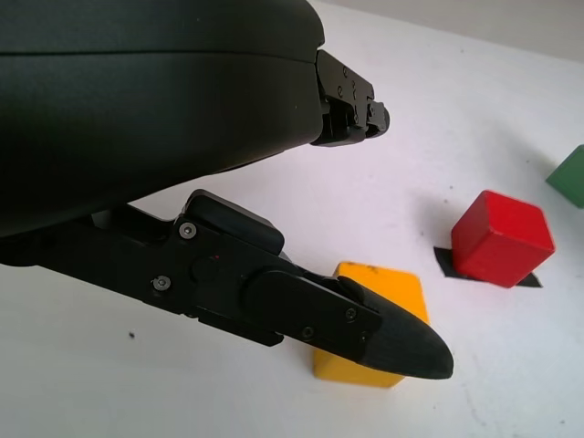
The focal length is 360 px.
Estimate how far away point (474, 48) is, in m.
0.60
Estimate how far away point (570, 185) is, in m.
0.36
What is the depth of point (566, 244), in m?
0.32
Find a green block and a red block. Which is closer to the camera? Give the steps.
Green block: at (567, 180), depth ≈ 36.5 cm
Red block: at (502, 237), depth ≈ 23.1 cm
Compare the depths: 23.1 < 36.5
Answer: red block
